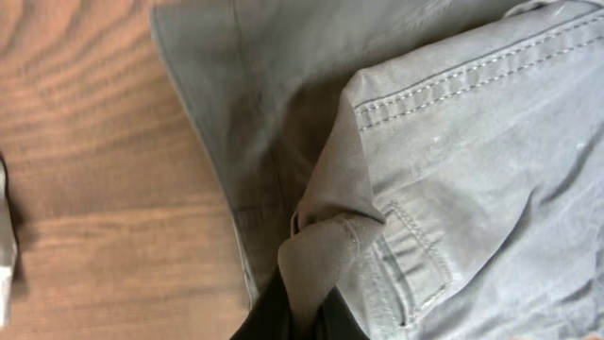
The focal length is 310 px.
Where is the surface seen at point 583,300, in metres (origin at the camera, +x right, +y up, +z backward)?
(0.211, -0.097, -0.229)

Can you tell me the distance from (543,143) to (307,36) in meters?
0.15

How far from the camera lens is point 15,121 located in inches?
6.75

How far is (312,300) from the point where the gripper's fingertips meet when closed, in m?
0.03

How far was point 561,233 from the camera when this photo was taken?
0.20 metres

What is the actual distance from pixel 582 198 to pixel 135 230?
0.29 meters

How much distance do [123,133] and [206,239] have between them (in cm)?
8.3

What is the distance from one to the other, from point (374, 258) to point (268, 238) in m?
0.07

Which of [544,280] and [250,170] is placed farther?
[544,280]

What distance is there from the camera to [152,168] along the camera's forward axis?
18.5 cm

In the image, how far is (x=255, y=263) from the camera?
21.4 centimetres

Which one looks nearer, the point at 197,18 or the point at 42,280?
the point at 197,18

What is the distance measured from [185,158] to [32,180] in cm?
9.6

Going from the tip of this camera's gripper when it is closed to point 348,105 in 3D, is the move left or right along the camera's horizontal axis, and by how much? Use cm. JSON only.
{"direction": "right", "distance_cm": 2.6}

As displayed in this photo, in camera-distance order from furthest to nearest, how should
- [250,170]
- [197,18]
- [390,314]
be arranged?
[390,314], [250,170], [197,18]

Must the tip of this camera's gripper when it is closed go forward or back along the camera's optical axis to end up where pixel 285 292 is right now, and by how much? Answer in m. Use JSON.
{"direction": "back", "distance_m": 0.022}

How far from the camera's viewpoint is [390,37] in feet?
0.53

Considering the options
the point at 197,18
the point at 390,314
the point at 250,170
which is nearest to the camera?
the point at 197,18

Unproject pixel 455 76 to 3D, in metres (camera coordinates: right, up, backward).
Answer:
(0.082, 0.051, -0.164)

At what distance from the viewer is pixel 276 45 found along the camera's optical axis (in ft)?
0.53

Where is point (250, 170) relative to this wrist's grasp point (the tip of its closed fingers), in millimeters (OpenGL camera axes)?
(-31, 34, -90)

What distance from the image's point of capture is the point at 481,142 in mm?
177

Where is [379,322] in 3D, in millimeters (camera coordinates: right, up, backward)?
(54, -107, -215)

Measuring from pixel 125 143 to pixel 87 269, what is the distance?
10.2 cm

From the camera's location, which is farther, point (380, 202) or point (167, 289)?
point (167, 289)

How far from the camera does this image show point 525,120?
173mm

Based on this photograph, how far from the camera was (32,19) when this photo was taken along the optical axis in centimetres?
15.3
